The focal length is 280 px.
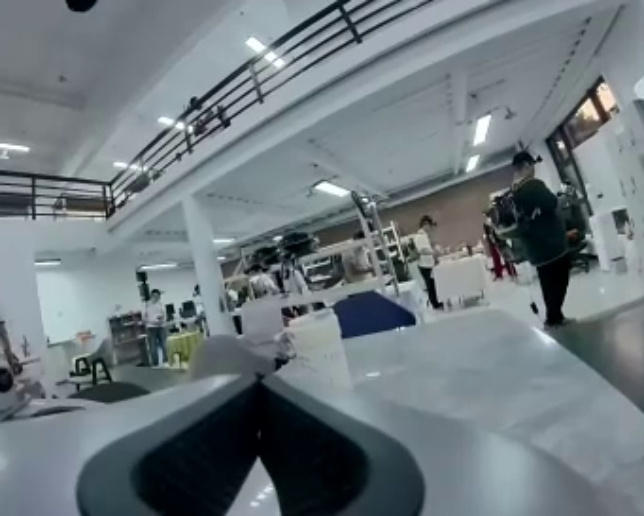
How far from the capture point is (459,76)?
8.695ft

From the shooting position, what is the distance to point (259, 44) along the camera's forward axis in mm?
4580

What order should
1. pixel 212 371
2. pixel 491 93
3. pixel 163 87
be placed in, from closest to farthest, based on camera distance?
pixel 212 371 < pixel 491 93 < pixel 163 87

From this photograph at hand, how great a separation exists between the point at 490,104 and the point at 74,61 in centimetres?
703.7

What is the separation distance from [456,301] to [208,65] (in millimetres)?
6621

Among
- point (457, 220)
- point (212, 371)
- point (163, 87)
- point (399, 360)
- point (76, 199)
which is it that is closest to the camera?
point (399, 360)

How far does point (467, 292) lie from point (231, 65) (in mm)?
6300

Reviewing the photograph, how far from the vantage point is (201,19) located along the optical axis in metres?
3.205

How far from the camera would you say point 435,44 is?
6.810 feet

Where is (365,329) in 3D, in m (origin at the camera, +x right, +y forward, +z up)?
(0.218, 1.419, -0.353)

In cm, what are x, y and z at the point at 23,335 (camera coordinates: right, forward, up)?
(-293.5, 188.9, -88.0)

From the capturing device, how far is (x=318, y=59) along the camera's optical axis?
2686 millimetres

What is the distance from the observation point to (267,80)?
9.799ft

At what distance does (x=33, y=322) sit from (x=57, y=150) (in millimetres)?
6000

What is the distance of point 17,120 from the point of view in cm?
362.7

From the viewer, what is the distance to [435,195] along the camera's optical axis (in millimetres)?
6665

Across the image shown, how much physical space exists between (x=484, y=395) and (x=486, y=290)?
531.5cm

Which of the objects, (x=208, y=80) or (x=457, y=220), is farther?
(x=457, y=220)

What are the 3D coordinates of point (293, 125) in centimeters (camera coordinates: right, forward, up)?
(-25.3, 269.0, 133.0)

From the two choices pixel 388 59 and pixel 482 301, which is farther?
pixel 482 301

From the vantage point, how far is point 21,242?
2076 mm

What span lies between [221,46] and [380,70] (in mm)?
4106

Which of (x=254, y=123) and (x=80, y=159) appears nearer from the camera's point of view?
(x=254, y=123)
